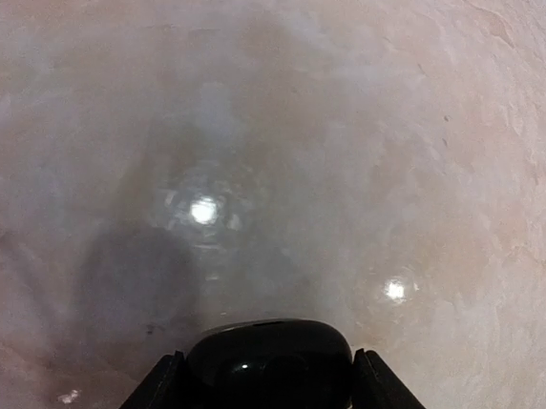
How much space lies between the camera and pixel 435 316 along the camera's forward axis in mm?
128

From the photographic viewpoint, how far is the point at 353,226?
4.78 inches

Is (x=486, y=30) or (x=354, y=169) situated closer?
(x=354, y=169)

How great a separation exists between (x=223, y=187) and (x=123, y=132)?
0.126 feet

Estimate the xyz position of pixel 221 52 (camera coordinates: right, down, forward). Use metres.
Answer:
(-0.019, -0.057, 0.117)

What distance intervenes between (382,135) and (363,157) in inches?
0.58

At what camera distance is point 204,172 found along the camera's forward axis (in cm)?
10.9

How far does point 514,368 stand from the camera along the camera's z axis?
141 mm

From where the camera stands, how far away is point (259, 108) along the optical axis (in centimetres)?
11.7

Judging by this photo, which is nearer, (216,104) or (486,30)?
(216,104)

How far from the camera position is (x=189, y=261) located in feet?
0.338

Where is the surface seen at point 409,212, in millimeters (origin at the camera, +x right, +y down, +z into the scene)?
(55, 3, 130)

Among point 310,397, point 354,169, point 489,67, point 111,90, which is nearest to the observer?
point 310,397

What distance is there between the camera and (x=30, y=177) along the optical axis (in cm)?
9.1

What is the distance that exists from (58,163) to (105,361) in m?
0.066

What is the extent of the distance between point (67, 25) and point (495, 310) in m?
0.232

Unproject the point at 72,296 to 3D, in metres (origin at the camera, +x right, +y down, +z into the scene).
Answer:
(-0.063, 0.029, 0.090)

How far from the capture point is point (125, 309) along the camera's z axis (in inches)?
3.74

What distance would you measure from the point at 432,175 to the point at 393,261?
0.143 ft

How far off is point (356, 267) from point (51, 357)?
111mm

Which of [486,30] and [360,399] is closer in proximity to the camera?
[360,399]

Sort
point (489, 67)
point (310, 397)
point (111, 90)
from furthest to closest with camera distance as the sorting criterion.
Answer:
point (489, 67) > point (111, 90) > point (310, 397)

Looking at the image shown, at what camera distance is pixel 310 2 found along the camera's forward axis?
133 millimetres
